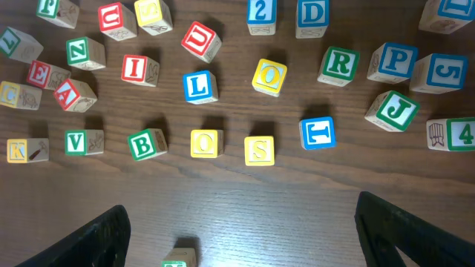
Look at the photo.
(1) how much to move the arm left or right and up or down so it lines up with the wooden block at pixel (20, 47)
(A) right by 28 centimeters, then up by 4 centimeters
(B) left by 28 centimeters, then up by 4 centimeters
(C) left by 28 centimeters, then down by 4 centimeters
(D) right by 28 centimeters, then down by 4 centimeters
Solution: (B)
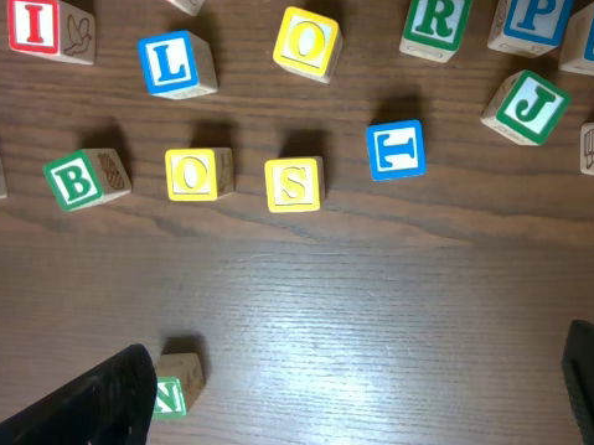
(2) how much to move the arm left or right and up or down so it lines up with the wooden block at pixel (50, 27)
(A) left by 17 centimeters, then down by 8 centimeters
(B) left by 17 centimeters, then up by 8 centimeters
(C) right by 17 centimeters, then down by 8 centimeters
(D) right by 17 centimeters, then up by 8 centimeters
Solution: (B)
